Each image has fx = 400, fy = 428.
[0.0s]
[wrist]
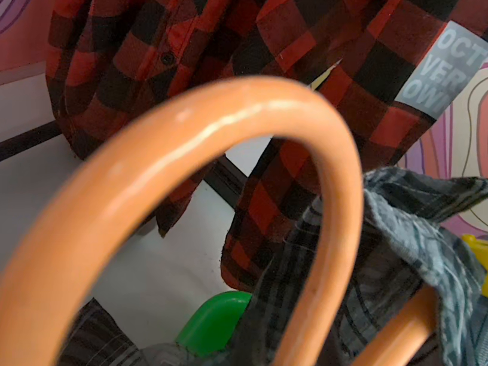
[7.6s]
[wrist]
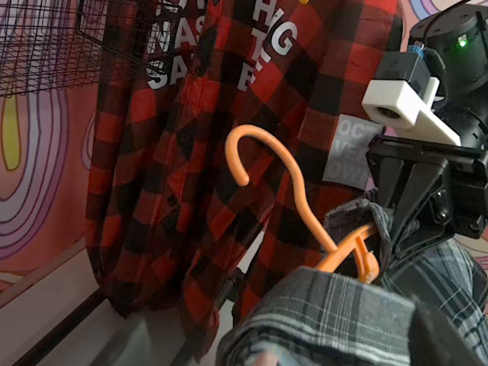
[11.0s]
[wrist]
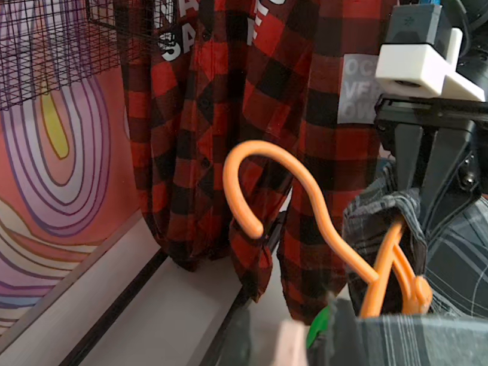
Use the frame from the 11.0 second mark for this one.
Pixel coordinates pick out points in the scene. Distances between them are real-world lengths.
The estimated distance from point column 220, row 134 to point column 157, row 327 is twenty-eight centimetres.
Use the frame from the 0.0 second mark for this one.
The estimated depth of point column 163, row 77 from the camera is forty centimetres.
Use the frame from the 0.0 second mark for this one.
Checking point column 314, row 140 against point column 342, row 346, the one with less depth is point column 314, row 140.
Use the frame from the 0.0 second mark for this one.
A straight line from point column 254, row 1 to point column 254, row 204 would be nineteen centimetres long.
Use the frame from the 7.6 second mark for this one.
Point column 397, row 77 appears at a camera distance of twenty-eight centimetres.
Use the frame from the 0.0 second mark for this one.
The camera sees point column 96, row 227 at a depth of four centimetres.
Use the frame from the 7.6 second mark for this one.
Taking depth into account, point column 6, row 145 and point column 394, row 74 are fifty-three centimetres apart.
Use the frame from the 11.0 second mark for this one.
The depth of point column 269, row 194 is fifty-four centimetres.
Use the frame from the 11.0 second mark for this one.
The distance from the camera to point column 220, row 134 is fifty-four centimetres.
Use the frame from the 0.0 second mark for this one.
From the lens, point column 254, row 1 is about thirty-seven centimetres away.
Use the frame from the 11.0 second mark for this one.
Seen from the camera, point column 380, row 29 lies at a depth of thirty-eight centimetres.
